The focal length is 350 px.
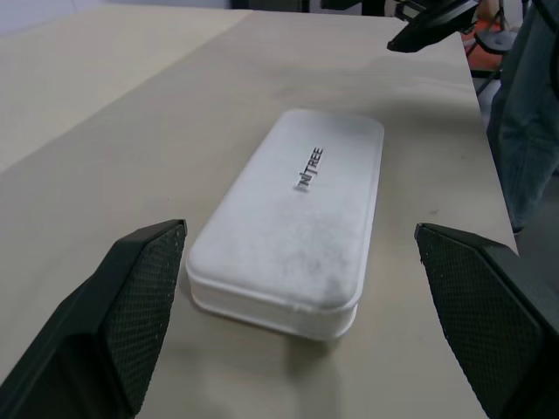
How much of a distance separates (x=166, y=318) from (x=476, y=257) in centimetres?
7.2

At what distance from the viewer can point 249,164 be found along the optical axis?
218 millimetres

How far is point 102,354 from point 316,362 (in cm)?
11.1

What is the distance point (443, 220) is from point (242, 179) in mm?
131

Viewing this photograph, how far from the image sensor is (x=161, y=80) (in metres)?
0.420

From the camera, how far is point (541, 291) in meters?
0.062

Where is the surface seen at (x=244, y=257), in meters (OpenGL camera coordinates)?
(-0.016, -0.022, -0.163)

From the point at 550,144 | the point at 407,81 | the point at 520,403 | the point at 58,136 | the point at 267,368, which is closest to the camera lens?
the point at 520,403

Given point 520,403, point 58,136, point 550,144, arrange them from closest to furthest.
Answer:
point 520,403, point 58,136, point 550,144

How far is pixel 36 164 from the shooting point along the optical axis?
280 mm

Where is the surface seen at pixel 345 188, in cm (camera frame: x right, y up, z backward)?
(3.9, 1.3, -20.4)

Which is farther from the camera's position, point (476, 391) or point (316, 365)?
point (316, 365)

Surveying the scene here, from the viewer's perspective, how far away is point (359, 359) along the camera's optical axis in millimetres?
150

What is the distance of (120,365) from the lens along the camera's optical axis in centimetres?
6.2

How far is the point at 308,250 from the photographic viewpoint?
0.166 metres

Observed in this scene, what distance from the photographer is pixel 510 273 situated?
0.066 metres

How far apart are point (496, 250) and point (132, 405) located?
3.14 inches

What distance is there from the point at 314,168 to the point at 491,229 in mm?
119

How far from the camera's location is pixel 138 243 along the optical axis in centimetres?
7.6

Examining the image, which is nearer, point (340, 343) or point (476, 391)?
point (476, 391)

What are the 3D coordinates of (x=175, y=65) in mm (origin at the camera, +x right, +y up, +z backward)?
(-138, 197, -463)

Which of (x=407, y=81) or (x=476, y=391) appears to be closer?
(x=476, y=391)

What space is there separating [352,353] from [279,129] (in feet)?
0.533
